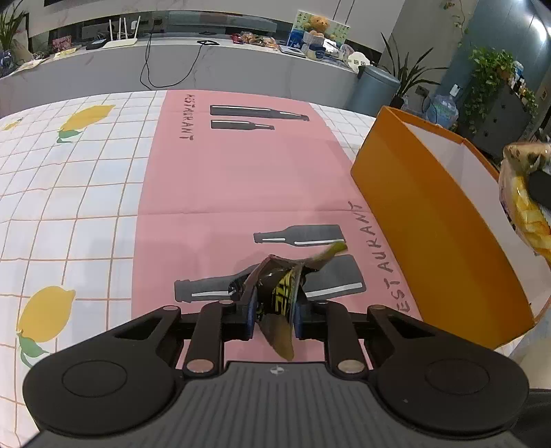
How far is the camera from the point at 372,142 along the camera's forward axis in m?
0.297

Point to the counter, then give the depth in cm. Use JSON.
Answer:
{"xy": [69, 179], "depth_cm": 22.3}

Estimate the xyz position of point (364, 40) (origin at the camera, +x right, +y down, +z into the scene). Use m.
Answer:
(0.624, -1.344, 1.378)

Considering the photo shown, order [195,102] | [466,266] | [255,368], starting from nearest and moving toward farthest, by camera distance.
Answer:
[255,368] < [466,266] < [195,102]

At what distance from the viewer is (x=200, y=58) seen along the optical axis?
3.607 feet

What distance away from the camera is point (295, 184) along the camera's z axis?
11.93 inches

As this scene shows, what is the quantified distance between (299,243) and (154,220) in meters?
0.141

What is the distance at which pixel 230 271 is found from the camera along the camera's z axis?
0.696ft

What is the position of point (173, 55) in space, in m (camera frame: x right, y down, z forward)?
(-0.538, -0.917, 1.037)

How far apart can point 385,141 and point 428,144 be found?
0.401 feet

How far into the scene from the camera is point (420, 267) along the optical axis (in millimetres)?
232

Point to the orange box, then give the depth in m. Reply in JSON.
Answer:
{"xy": [441, 241], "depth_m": 0.207}

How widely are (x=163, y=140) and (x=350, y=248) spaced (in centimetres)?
26.7

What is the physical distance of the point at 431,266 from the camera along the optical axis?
21.8 centimetres

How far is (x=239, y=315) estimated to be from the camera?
9.7 cm

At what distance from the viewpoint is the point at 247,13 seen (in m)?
1.123

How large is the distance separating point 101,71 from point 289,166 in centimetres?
138.4

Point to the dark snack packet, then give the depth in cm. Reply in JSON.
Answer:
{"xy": [276, 293], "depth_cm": 12.4}

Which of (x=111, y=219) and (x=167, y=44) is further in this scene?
(x=167, y=44)

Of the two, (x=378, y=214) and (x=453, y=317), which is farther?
(x=378, y=214)
